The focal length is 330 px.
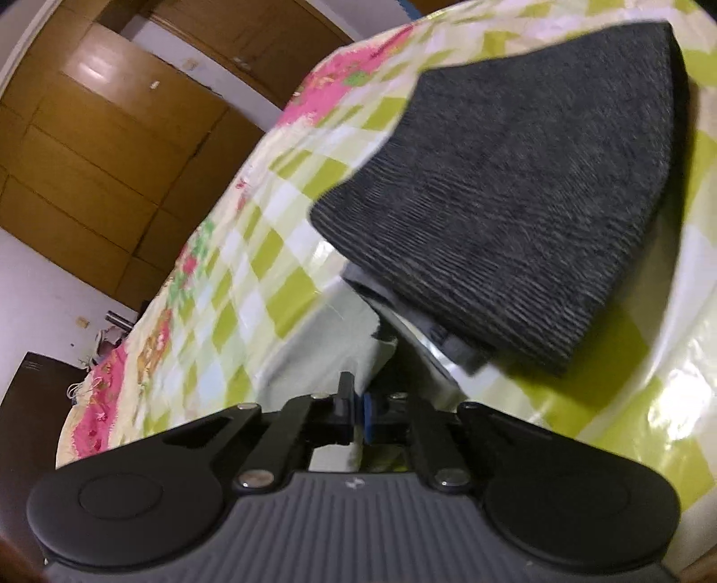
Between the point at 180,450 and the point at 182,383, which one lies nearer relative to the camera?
the point at 180,450

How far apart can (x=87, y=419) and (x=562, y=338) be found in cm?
140.2

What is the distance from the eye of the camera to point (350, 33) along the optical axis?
85.19 inches

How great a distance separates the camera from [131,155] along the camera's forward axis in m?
1.710

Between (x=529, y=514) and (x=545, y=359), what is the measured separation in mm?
75

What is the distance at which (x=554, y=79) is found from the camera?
0.482 ft

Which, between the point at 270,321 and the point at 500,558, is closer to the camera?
the point at 500,558

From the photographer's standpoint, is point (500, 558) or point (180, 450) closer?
point (500, 558)

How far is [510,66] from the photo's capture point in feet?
0.623

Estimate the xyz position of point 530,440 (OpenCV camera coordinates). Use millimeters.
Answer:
(41, 32, 65)

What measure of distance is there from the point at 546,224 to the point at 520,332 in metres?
0.046

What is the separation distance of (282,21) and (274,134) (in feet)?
7.151

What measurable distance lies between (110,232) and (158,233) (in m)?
0.389

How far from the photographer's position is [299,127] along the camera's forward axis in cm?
67.7

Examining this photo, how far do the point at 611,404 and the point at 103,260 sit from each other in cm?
271.3

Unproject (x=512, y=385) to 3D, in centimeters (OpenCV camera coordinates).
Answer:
(7.0, 3.6, 13.2)

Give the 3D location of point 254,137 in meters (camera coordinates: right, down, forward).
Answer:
(-0.668, -1.137, 2.013)

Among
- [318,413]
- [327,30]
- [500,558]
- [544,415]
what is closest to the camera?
[500,558]

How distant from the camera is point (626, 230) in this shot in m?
0.090

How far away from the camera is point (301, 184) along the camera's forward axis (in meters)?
0.415

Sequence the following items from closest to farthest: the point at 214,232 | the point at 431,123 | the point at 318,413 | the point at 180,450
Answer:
the point at 180,450
the point at 318,413
the point at 431,123
the point at 214,232

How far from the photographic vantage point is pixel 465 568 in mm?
35

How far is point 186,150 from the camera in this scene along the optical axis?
185.9cm
